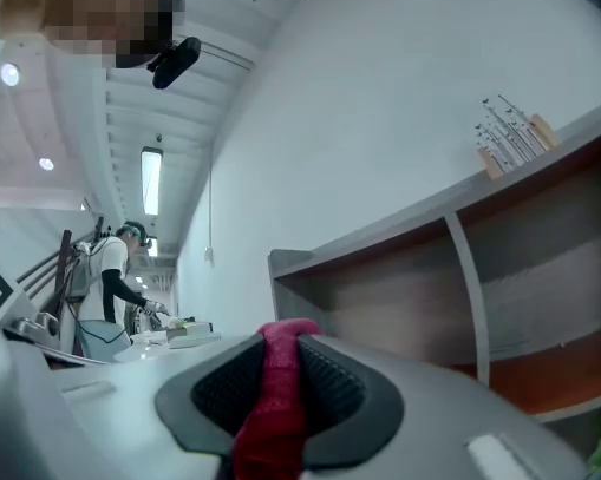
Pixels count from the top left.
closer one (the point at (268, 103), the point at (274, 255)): the point at (274, 255)
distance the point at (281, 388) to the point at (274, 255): 30.4 centimetres
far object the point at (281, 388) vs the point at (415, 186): the point at (415, 186)
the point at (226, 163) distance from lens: 116.5 centimetres
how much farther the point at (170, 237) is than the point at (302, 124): 289.9 centimetres
